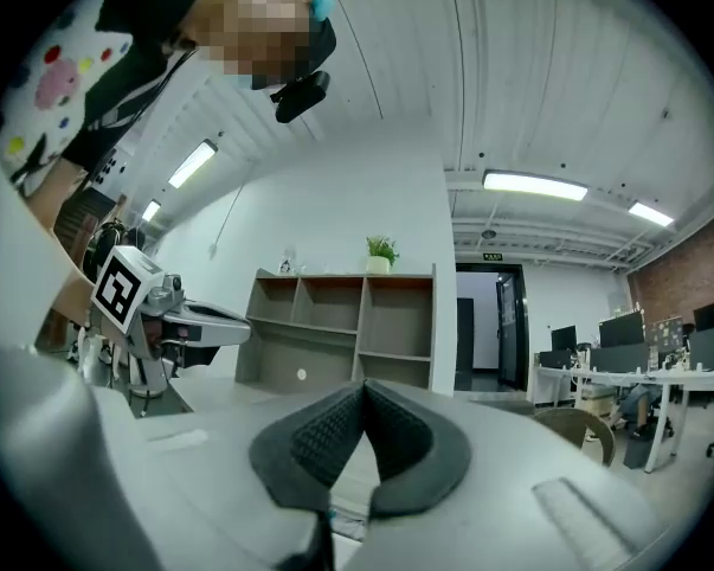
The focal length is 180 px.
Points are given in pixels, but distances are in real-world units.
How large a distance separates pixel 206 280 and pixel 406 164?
1.789 meters

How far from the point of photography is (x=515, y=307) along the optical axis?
248.8cm

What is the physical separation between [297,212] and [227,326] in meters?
1.085

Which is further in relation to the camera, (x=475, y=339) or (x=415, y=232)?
(x=475, y=339)

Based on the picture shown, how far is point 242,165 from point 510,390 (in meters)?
5.047

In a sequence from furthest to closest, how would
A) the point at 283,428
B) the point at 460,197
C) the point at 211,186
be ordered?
the point at 211,186 → the point at 460,197 → the point at 283,428

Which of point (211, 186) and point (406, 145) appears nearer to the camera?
point (406, 145)

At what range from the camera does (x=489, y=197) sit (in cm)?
172.4

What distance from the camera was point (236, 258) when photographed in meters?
1.219

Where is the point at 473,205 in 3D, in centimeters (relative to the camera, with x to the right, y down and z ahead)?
(145.8, -102.5, 192.4)

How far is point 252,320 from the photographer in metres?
0.826

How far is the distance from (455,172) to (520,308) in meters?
2.523

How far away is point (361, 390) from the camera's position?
0.098m

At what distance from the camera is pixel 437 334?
0.618 meters

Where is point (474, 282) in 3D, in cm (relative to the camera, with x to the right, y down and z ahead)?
(264.0, -7.8, 360.2)

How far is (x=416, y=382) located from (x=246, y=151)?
2642mm

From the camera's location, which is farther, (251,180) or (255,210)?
(251,180)

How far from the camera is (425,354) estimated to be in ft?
2.019

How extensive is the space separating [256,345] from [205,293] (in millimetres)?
895

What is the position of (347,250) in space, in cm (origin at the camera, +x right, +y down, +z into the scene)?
(-4.7, -17.3, 87.7)

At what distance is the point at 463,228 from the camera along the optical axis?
2.191 m

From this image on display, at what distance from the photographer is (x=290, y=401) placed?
0.074 metres

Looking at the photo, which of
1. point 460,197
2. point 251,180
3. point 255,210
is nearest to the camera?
point 255,210
